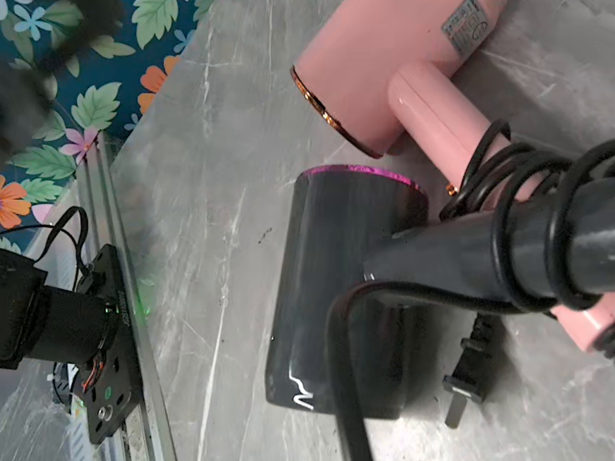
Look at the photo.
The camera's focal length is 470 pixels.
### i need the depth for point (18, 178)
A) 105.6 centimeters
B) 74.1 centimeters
B)

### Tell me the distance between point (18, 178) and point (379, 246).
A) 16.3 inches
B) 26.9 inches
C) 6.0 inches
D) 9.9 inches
B)

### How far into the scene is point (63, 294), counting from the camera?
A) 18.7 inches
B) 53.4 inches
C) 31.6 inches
A)

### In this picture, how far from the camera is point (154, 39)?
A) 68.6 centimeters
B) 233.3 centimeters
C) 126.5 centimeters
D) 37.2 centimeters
A)

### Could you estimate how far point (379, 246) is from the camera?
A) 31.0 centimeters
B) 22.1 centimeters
B)

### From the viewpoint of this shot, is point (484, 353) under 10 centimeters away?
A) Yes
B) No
B)

